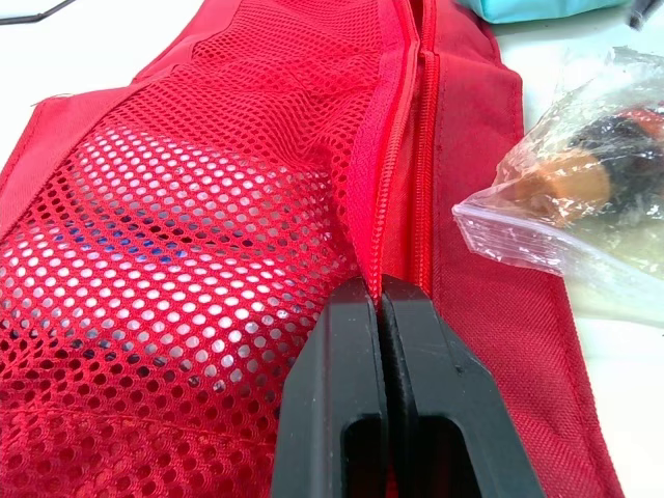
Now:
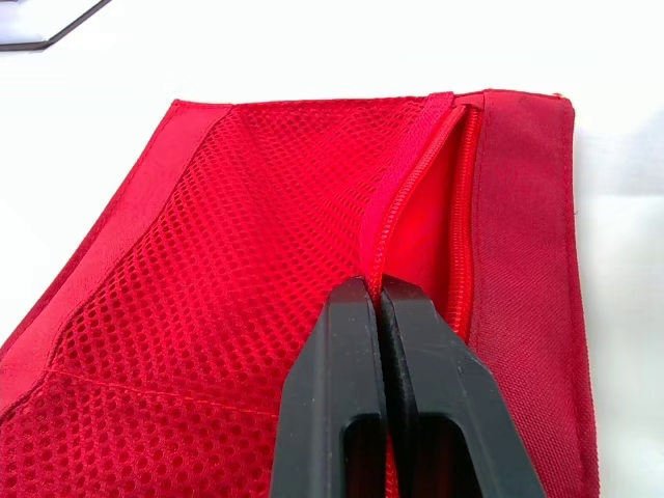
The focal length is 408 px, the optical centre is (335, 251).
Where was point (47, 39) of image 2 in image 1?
out of view
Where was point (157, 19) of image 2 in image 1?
out of view
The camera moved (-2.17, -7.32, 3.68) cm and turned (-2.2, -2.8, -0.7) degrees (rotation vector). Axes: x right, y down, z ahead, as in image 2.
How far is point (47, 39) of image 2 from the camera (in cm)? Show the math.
Same point in image 1: out of view, so can't triangulate
Depth ≈ 32.0 cm
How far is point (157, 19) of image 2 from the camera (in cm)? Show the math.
Same point in image 1: out of view, so can't triangulate
Depth ≈ 32.9 cm
